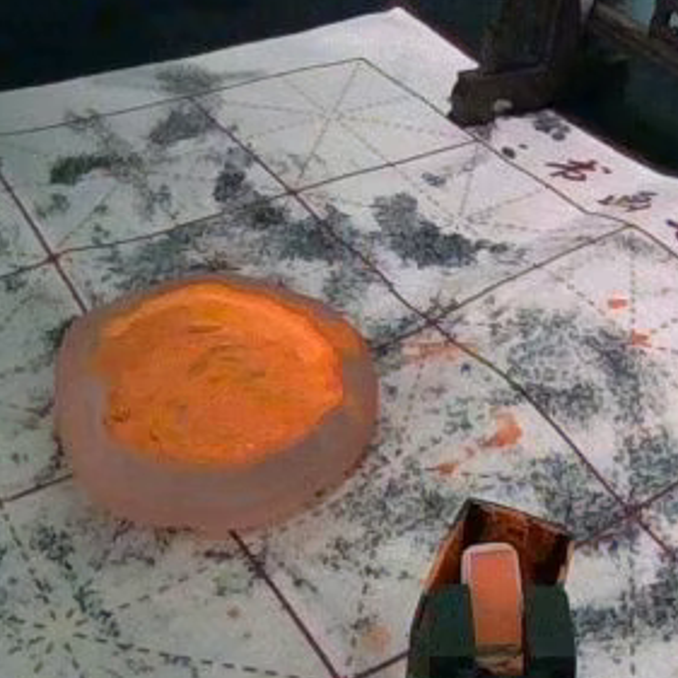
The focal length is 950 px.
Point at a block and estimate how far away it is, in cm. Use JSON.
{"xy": [495, 604], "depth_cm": 15.6}
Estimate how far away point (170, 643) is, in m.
0.230
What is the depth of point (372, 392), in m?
0.286
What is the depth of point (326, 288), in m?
0.346
